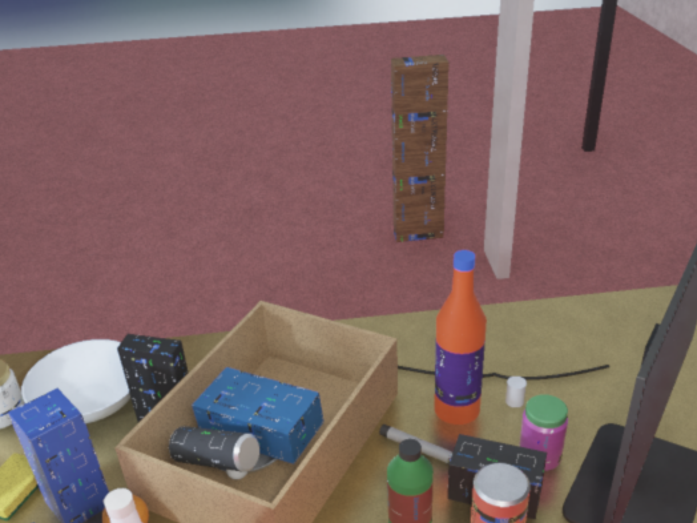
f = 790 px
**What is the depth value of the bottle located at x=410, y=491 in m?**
1.04

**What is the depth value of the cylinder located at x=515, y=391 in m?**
1.28

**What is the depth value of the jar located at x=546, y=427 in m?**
1.13

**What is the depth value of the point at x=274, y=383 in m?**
1.22

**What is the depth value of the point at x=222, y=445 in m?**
1.09

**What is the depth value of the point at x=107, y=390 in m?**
1.38

